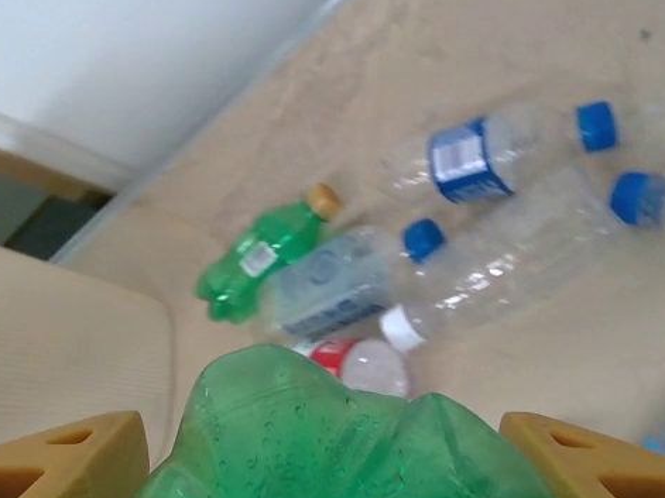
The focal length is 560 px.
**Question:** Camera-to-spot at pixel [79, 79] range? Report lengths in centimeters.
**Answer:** 71.0

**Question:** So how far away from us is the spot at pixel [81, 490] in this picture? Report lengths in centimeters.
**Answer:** 7.1

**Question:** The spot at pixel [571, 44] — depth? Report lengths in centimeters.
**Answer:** 40.3

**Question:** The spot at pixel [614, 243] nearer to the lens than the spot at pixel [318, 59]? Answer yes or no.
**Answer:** Yes.

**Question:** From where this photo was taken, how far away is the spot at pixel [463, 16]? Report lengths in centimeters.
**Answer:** 47.6

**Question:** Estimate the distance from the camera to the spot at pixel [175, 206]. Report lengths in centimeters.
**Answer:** 69.4

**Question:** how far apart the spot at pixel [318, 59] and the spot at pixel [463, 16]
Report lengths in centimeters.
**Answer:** 17.1

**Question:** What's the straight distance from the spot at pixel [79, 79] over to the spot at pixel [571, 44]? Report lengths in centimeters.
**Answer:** 59.4

